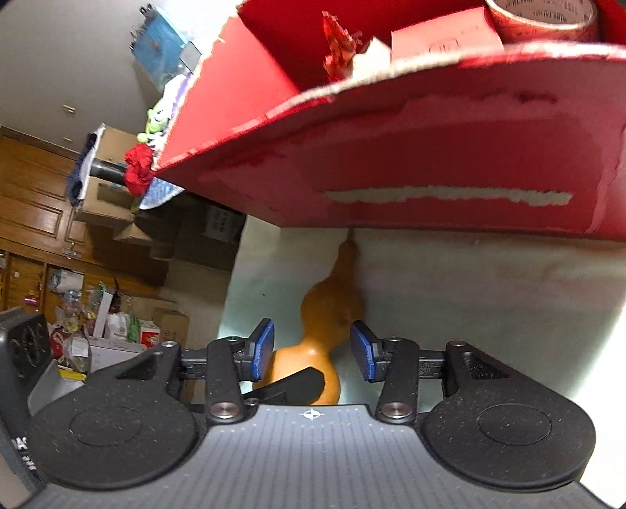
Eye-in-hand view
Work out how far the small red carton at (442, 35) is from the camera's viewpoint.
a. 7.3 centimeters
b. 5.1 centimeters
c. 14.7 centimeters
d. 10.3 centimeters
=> c. 14.7 centimeters
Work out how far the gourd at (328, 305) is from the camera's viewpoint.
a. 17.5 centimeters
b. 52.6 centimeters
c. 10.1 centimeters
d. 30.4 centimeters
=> a. 17.5 centimeters
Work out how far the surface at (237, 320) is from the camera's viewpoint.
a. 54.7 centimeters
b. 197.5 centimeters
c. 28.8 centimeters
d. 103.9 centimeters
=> c. 28.8 centimeters
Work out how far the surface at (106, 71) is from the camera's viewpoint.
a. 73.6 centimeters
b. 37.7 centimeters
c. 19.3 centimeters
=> a. 73.6 centimeters
